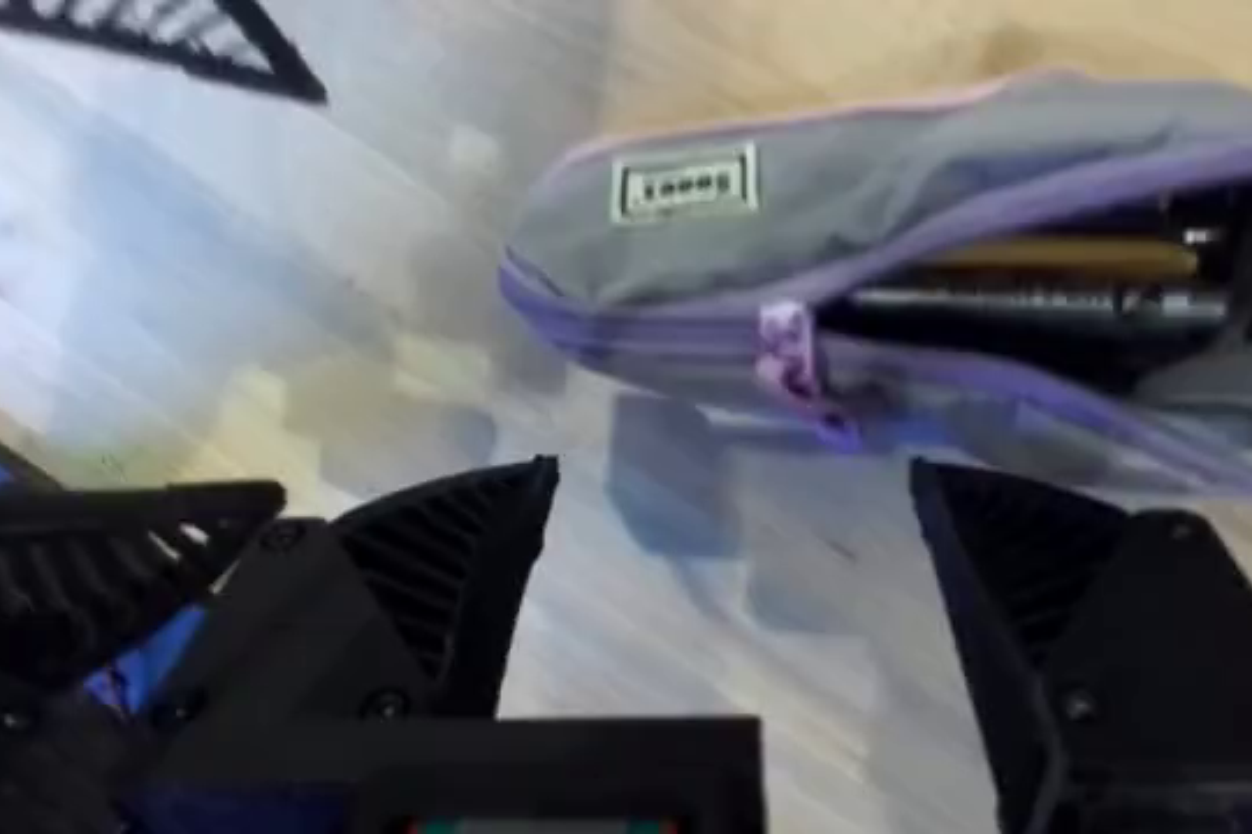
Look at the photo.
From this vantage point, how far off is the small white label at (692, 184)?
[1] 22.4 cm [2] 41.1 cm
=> [1]
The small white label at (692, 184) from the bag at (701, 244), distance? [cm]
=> 2.5 cm
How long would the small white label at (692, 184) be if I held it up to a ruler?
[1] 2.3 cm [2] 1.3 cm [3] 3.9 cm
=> [3]
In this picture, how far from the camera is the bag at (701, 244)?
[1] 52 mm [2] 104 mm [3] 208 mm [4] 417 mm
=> [3]
